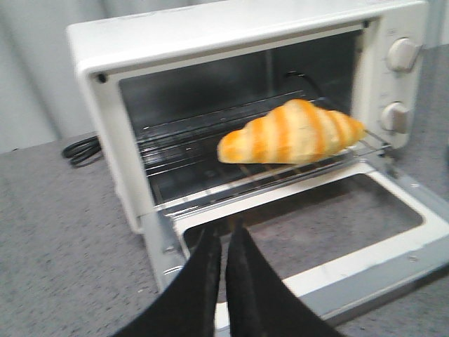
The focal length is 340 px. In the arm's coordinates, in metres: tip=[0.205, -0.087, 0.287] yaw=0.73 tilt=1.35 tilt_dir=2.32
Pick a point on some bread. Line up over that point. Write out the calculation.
Bread: pixel (299, 133)
Spot straight below the gripper: below the image
Offset right in the image ~ 0.069 m
Offset up in the image ~ 0.207 m
Image right, in the arm's axes = (cos(yaw), sin(yaw)) = (cos(0.73), sin(0.73)) = (0.745, 0.667)
Image up, in the arm's axes = (-sin(yaw), cos(yaw)) = (-0.667, 0.745)
Move = offset right * image right + offset up * image up = 0.069 * (0.745, 0.667) + 0.207 * (-0.667, 0.745) = (-0.087, 0.200) m
New position = tip + move = (0.205, -0.087) + (-0.087, 0.200) = (0.118, 0.113) m
Length of the move = sqrt((-0.087)**2 + 0.200**2) = 0.218 m
Lined up already (within 0.02 m)? 0.218 >= 0.02, so no
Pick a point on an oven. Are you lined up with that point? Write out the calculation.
Oven: pixel (346, 227)
Spot straight below the gripper: below the image
Offset right in the image ~ 0.119 m
Offset up in the image ~ 0.186 m
Image right, in the arm's axes = (cos(yaw), sin(yaw)) = (cos(0.73), sin(0.73)) = (0.745, 0.667)
Image up, in the arm's axes = (-sin(yaw), cos(yaw)) = (-0.667, 0.745)
Move = offset right * image right + offset up * image up = 0.119 * (0.745, 0.667) + 0.186 * (-0.667, 0.745) = (-0.035, 0.218) m
New position = tip + move = (0.205, -0.087) + (-0.035, 0.218) = (0.170, 0.131) m
Length of the move = sqrt((-0.035)**2 + 0.218**2) = 0.221 m
Lined up (within 0.02 m)? 0.221 >= 0.02, so no
